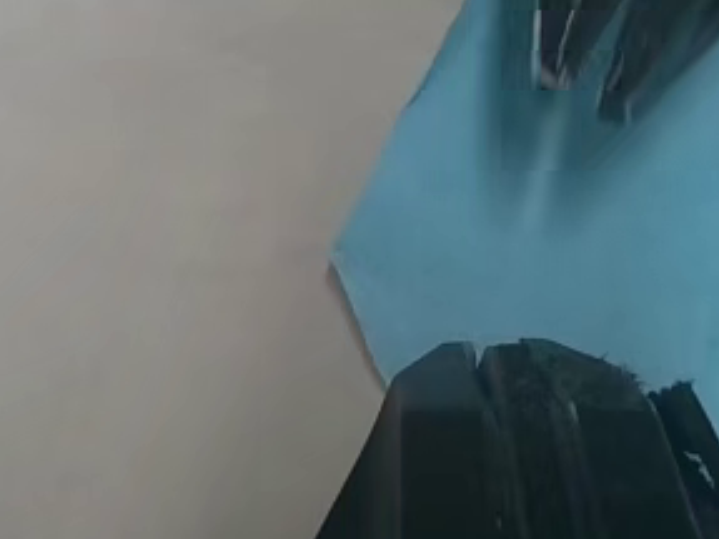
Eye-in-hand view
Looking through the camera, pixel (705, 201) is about 10.6 cm away.
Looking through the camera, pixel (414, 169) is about 11.7 cm away.
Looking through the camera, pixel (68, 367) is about 11.3 cm away.
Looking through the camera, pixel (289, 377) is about 10.7 cm away.
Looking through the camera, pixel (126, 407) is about 10.9 cm away.
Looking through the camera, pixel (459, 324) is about 10.5 cm away.
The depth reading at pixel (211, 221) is 12.0 cm.
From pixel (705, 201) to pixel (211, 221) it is 5.7 cm.
